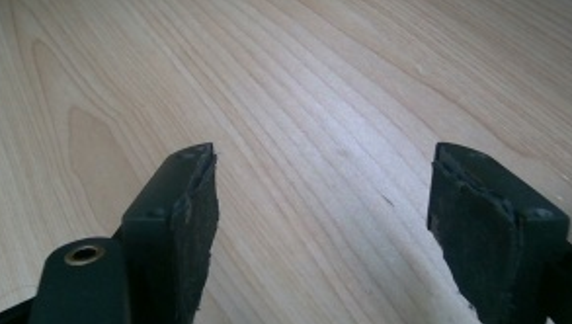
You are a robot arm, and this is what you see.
distance camera point (237,268)
(in centimeters) A rough figure will do. Use a full sentence.
Looking through the camera, point (237,268) is about 15 centimetres away.

Where along the depth axis is point (79,28), counting from the camera? (in centimeters) A rough figure will do. Use a full sentence.
In this image, the depth of point (79,28) is roughly 23 centimetres.

How far does point (559,174) lie from the point of view of this shot? (in centimeters) A rough figure will do. Use a full sentence.
The camera is separated from point (559,174) by 14 centimetres.

Depth check: which is nearer the camera, point (147,59) or point (543,250)? Use a full sentence.
The nearer to the camera, of point (147,59) and point (543,250), is point (543,250).

Which of point (170,285) and point (483,131) is at the front, depth-wise? Use a full sentence.
Between point (483,131) and point (170,285), the nearer to the camera turns out to be point (170,285).

Determine the distance from point (79,28) to point (559,174). (in centimeters) A rough figure will do. Use a full sentence.
As the crow flies, point (79,28) to point (559,174) is 23 centimetres.

Tell me the distance between point (483,131) and point (170,285). (in centimeters) A rough figure will do. Use a full sentence.
The 3D distance between point (483,131) and point (170,285) comes to 13 centimetres.

